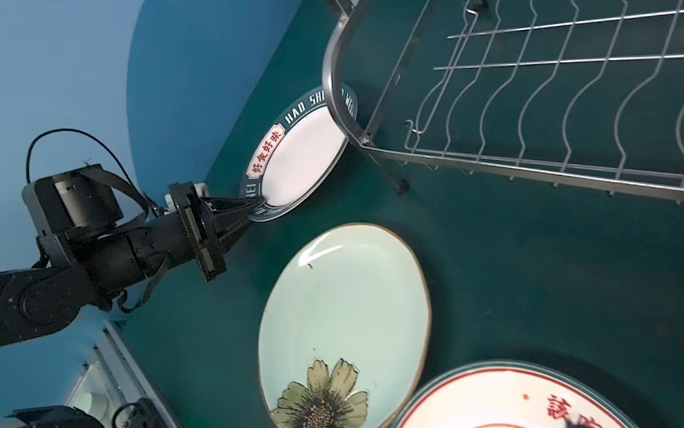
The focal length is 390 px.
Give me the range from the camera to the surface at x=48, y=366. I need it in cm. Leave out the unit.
65.8
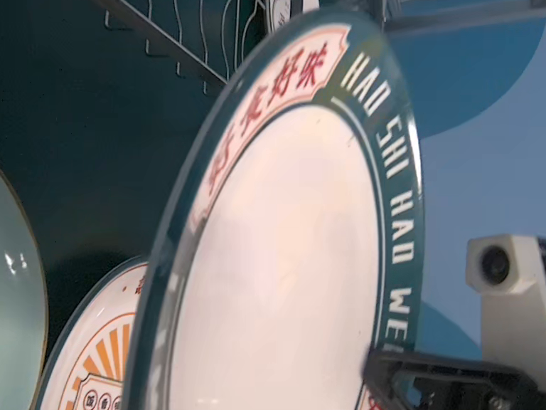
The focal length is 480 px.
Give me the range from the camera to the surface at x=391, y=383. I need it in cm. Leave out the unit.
24.3
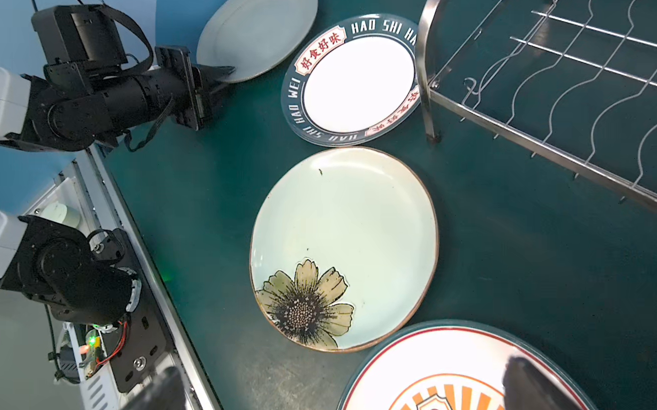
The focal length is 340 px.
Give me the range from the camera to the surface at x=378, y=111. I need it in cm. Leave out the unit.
41.1
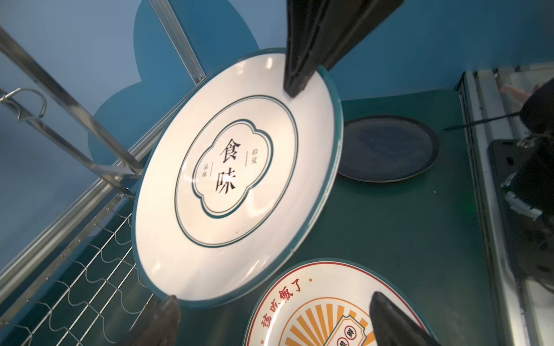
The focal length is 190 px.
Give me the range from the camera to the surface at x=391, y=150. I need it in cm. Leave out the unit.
33.7
